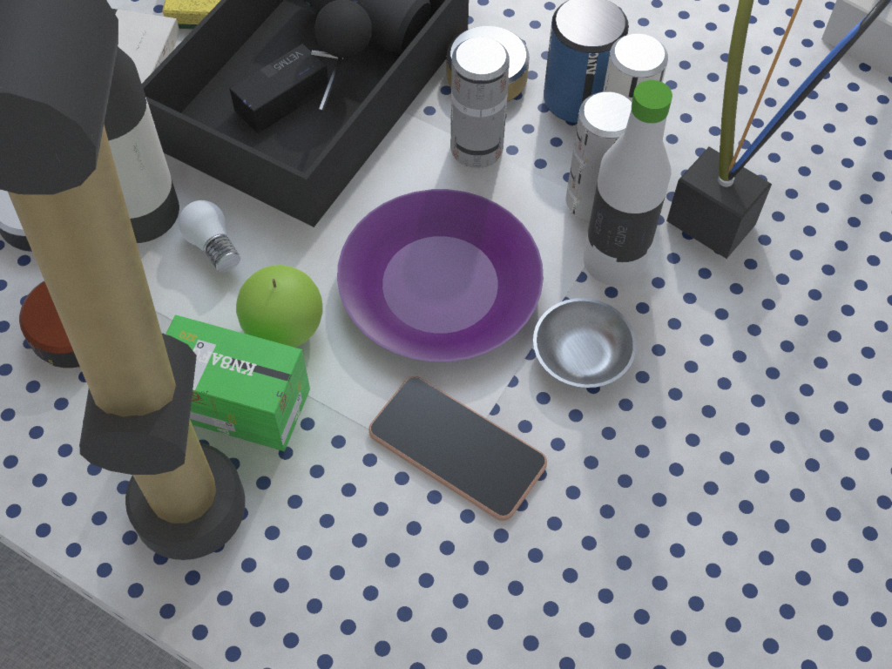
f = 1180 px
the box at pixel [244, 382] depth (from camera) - 96.7 centimetres
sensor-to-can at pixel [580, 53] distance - 111.4 centimetres
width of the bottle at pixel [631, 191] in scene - 5.8 centimetres
